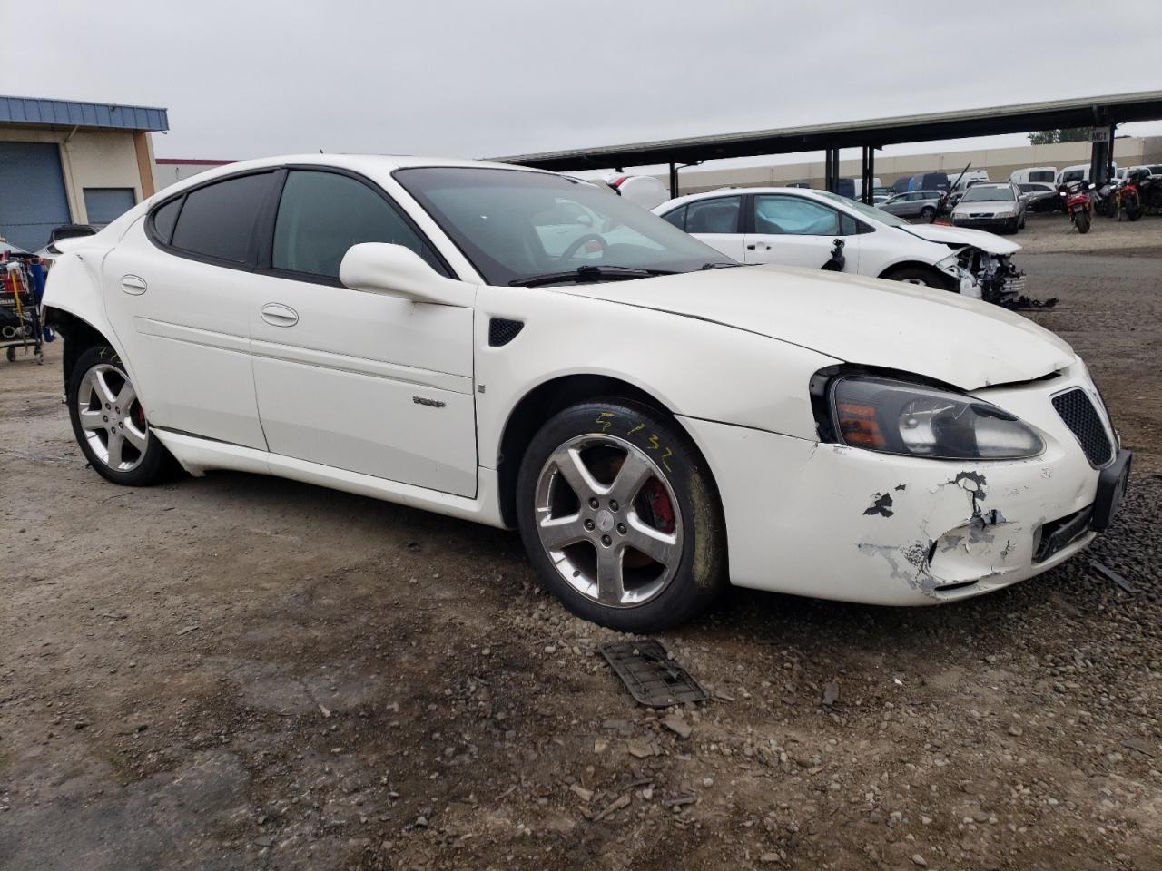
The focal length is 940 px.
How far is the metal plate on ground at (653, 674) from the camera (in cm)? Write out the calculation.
Endpoints: (599, 651), (707, 698)
True size: about 33.7 cm
Size in pixels = sqrt((707 - 599)^2 + (698 - 651)^2) = 118 px
Depth = focal length * true size / size in pixels = 940 * 33.7 / 118 = 268.5 cm
